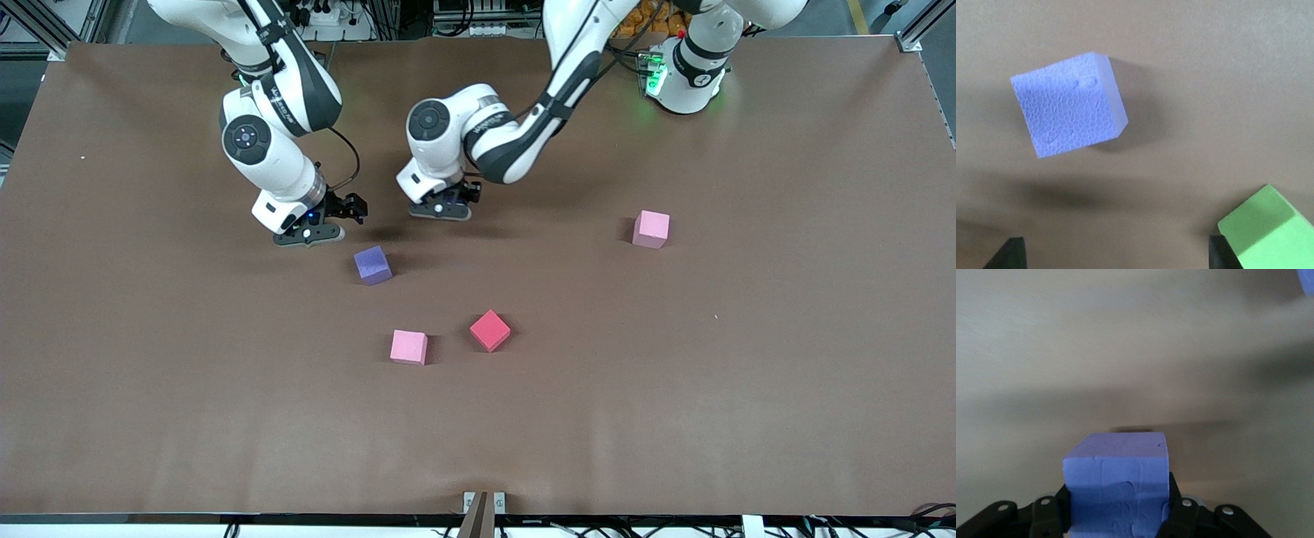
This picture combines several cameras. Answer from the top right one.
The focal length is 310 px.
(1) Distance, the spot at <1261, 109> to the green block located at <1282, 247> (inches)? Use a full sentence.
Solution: From the spot at <1261, 109> to the green block located at <1282, 247> it is 4.2 inches.
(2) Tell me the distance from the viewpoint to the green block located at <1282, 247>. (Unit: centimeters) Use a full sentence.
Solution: The green block located at <1282, 247> sits 21.6 centimeters from the camera.
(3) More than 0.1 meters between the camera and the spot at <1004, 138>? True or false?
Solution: true
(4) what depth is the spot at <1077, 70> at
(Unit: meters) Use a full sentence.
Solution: The range from the camera to the spot at <1077, 70> is 0.202 meters.
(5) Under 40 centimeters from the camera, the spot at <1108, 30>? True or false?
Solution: true
